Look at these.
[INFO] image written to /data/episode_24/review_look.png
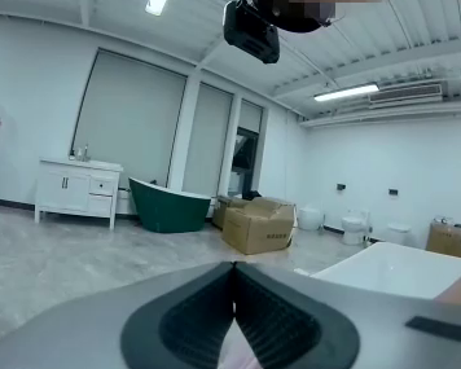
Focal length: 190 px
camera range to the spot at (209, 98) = 3.5 meters
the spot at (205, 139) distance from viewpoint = 3.6 meters
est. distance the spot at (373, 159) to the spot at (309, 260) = 2.7 meters
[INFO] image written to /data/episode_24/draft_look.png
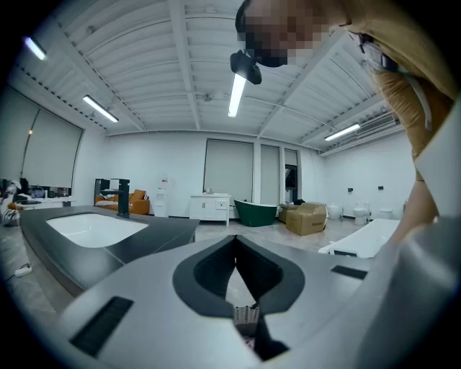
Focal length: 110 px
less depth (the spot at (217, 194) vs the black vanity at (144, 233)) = the black vanity at (144, 233)
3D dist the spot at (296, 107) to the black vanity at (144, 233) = 3.2 meters
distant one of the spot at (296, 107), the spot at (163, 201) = the spot at (163, 201)
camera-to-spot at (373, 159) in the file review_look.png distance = 3.5 meters
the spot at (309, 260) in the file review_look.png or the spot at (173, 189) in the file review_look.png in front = the spot at (309, 260) in the file review_look.png
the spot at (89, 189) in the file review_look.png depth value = 2.1 meters
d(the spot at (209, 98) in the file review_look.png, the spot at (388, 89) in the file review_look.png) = 3.2 meters
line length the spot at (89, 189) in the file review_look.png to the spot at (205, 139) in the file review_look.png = 2.1 meters
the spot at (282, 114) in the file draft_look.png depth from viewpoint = 2.4 meters
